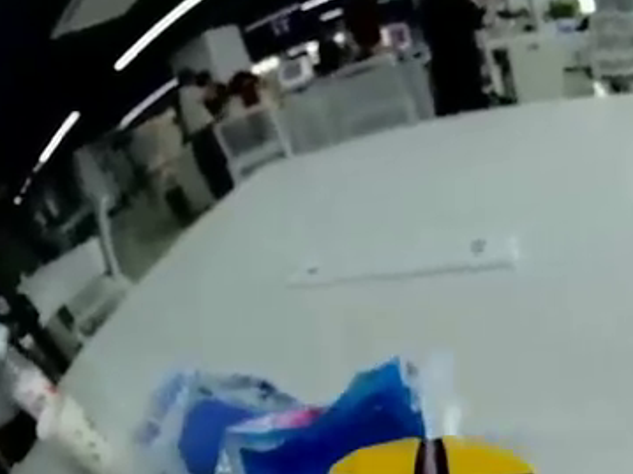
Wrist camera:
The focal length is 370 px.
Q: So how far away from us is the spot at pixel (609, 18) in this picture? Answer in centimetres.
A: 177.8
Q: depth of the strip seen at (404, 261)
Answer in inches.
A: 15.2
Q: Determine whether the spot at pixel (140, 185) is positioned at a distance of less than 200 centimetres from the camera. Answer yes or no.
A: No
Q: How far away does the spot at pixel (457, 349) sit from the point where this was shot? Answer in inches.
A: 10.2
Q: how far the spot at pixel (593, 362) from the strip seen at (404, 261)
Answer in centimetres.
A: 22.5
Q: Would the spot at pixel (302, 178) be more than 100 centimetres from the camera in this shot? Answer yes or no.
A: No
